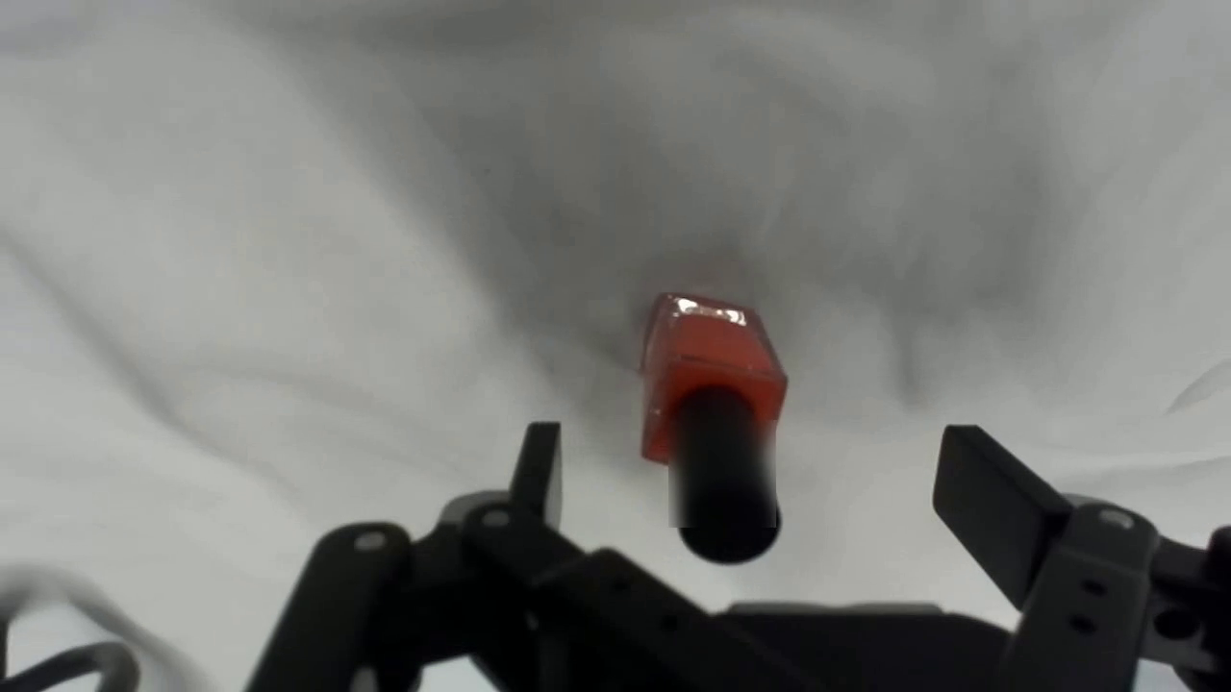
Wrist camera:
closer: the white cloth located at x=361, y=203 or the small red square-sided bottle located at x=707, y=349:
small red square-sided bottle
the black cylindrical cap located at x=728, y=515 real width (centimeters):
1.7
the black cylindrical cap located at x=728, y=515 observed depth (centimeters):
11.8
